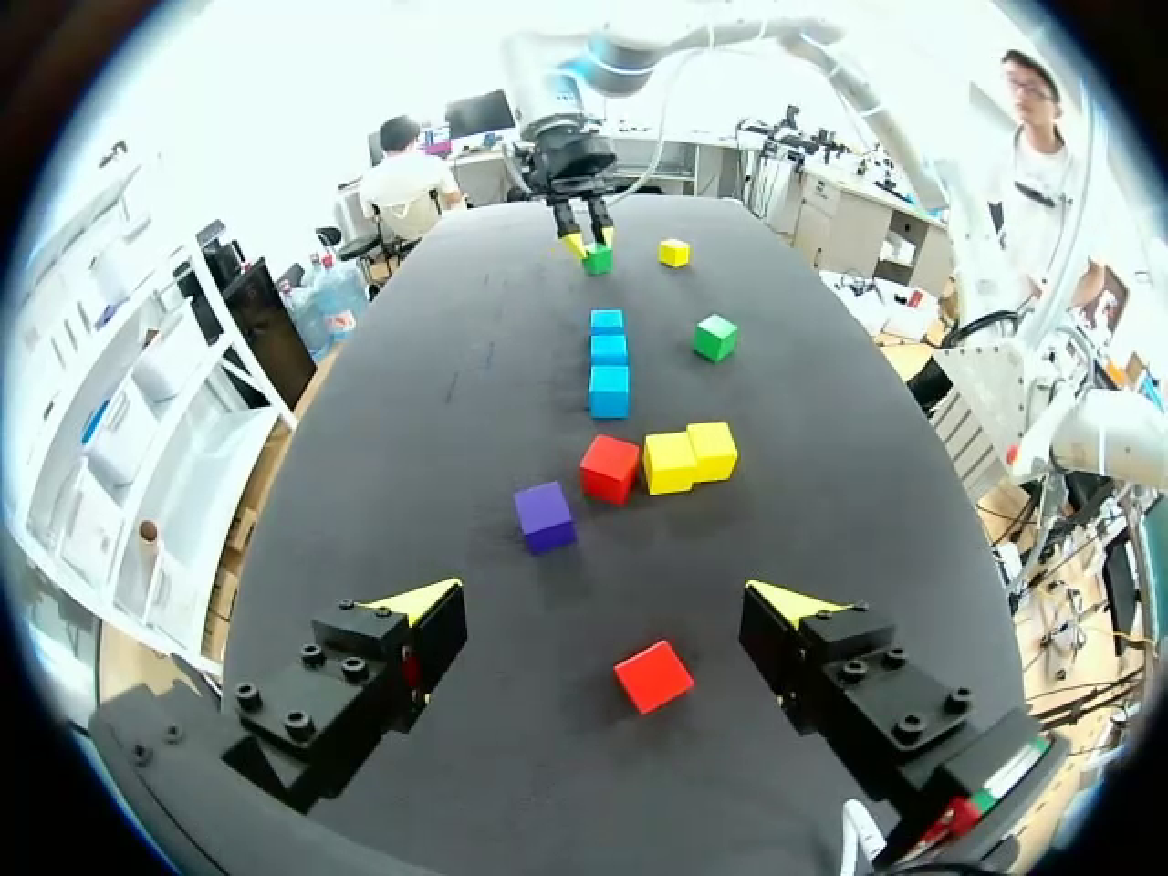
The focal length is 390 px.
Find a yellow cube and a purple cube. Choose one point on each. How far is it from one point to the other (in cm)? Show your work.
Yellow cube: at (670, 466), depth ≈ 24.6 cm
Purple cube: at (541, 506), depth ≈ 23.0 cm
Offset in the image plane ≈ 8.5 cm
Depth offset = 24.6 - 23.0 = 1.6 cm
Straight-line distance = √(offset in the image plane² + depth offset²) = √(8.5² + 1.6²) = 8.6 cm
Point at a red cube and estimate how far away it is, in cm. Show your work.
Pixel: (610, 460)
Edges: (599, 497), (617, 439)
Size in the image = √((617 - 599)² + (497 - 439)²) = 61 px
True size ≈ 4.1 cm
Depth = focal length · true size / size in the image = 390 · 4.1 / 61 = 26.2 cm
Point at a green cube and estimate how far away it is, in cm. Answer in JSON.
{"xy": [716, 336], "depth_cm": 33.6}
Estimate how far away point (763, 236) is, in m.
0.592
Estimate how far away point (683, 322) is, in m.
0.401
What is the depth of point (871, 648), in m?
0.060
